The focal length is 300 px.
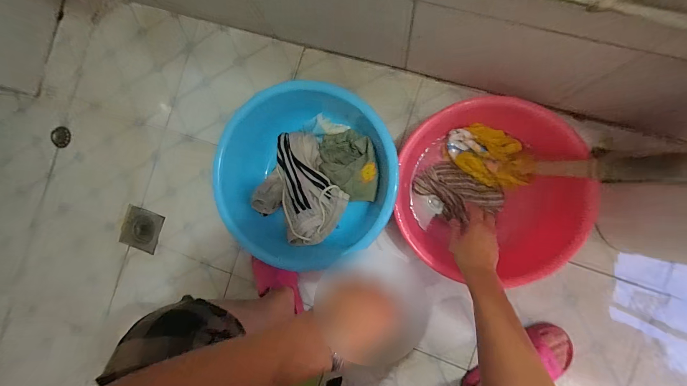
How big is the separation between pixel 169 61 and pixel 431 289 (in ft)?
2.864

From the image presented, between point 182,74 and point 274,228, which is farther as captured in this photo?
point 182,74

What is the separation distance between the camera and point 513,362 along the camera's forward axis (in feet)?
1.093

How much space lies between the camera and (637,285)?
0.607 m

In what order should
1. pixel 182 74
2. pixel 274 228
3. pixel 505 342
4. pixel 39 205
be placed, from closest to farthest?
1. pixel 505 342
2. pixel 274 228
3. pixel 182 74
4. pixel 39 205

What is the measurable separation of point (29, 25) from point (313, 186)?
1.007 m

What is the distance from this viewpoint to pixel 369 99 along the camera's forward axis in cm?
73.9

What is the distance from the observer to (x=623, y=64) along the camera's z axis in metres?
0.483

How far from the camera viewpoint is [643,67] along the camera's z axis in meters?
0.466

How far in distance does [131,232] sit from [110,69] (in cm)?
43.8

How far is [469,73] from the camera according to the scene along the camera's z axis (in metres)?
0.642

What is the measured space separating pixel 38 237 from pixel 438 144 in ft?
3.578

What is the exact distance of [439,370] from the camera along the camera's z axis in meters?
0.656

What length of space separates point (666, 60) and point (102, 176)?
1234mm

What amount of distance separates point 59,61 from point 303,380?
0.996 m

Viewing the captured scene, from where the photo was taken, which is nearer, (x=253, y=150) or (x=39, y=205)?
(x=253, y=150)

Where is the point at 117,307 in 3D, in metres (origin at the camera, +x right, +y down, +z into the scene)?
(-0.609, 0.309, 0.801)

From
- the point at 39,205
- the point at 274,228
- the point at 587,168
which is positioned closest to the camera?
the point at 587,168

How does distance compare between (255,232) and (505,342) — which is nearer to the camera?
(505,342)

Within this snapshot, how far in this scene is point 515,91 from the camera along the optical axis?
2.119ft

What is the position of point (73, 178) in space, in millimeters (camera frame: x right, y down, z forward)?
(-761, -41, 838)

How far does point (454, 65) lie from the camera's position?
638 mm

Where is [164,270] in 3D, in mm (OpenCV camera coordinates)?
(-479, 209, 796)
